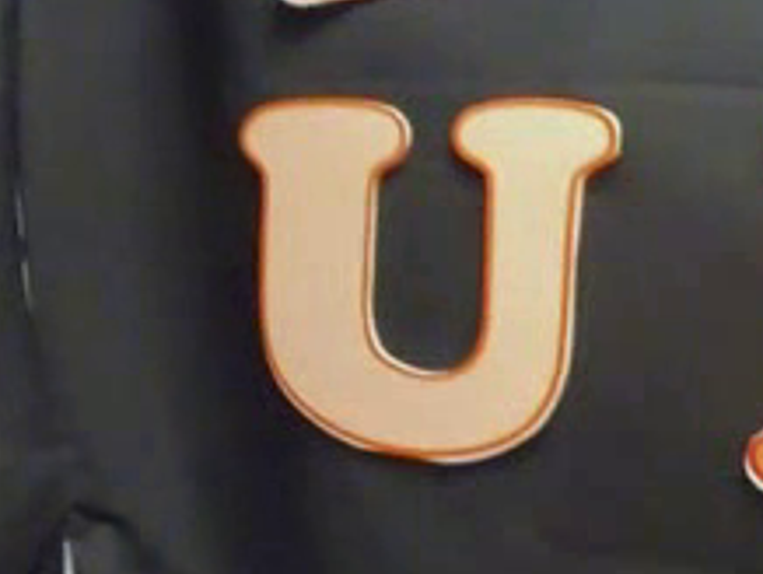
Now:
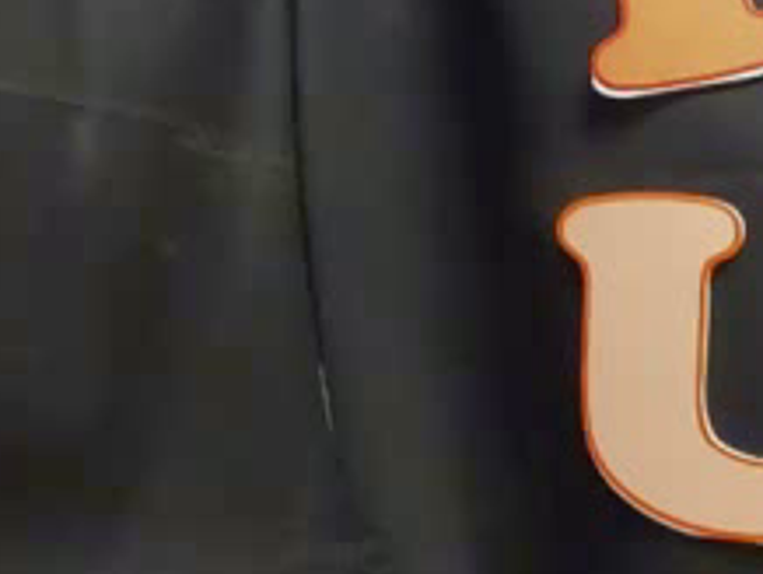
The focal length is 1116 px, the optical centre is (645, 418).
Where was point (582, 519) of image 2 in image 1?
[275, 431]
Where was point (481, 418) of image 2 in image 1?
[191, 327]
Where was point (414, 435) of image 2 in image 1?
[110, 347]
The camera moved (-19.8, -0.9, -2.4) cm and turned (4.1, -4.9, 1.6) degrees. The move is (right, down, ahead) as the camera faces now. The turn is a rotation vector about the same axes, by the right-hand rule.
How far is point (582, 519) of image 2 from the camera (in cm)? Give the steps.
Match in image 1: (275, 431)
Lens distortion: too large to triangulate
Depth by eye ≈ 99.4 cm
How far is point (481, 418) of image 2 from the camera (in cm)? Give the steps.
Match in image 1: (191, 327)
Lens distortion: too large to triangulate
Depth by eye ≈ 101.5 cm
